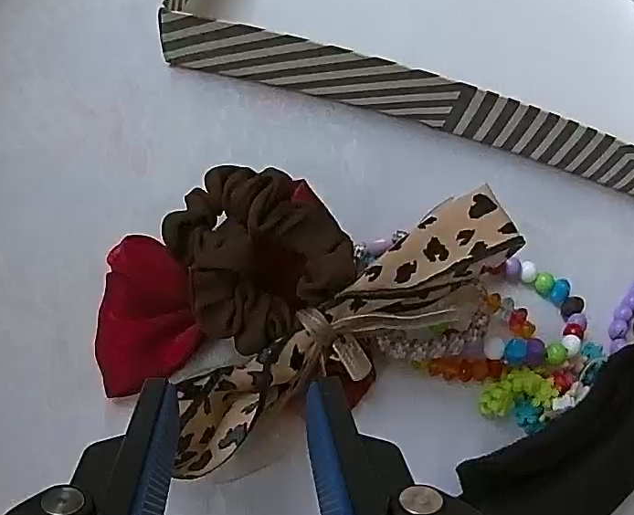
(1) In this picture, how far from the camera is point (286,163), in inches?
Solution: 9.9 in
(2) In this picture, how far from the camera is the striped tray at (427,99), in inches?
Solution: 10.1 in
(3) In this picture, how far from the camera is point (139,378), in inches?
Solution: 7.6 in
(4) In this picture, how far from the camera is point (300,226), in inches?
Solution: 7.3 in
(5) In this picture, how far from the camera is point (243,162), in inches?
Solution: 9.8 in
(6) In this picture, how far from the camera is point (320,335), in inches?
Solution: 7.3 in
